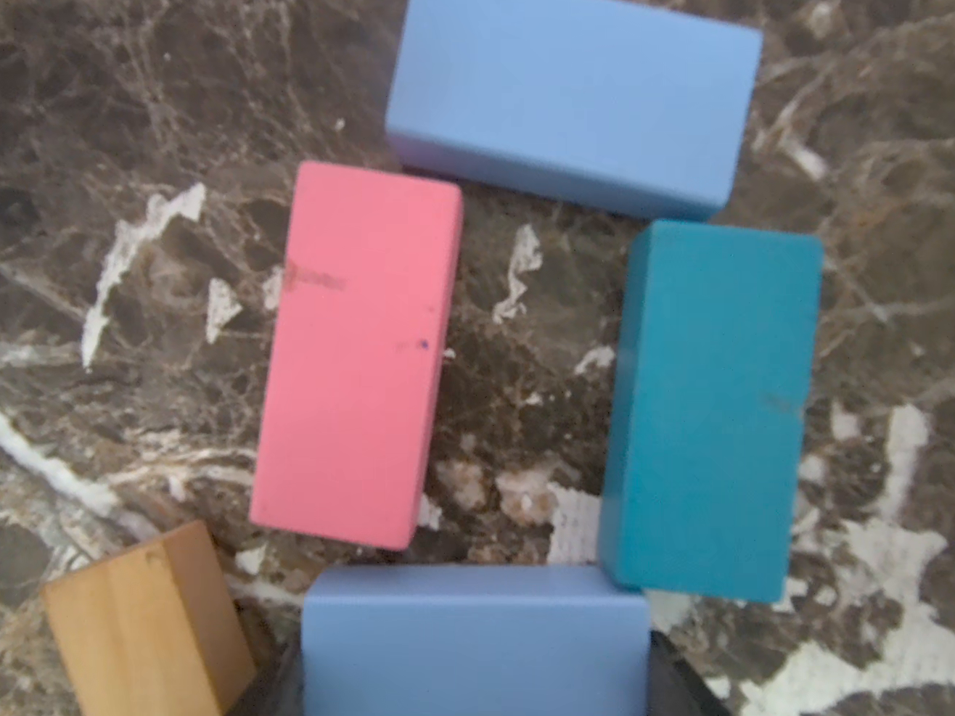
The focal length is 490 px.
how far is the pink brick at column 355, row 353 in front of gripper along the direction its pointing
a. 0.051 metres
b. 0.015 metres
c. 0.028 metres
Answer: b. 0.015 metres
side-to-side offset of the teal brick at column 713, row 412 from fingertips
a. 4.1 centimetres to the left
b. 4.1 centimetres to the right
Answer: b. 4.1 centimetres to the right
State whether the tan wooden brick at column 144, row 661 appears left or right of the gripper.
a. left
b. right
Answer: a. left
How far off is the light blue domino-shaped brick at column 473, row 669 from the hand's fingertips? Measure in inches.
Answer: 0.5 inches.
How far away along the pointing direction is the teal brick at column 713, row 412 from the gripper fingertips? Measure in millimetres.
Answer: 11 millimetres.
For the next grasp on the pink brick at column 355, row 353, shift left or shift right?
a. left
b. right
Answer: a. left
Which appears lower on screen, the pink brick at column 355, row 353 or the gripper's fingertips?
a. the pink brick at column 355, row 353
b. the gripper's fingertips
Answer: b. the gripper's fingertips
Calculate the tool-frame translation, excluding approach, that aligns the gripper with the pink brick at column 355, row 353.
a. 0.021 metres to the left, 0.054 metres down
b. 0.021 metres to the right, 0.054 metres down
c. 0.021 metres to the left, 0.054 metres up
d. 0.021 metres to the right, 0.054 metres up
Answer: c. 0.021 metres to the left, 0.054 metres up
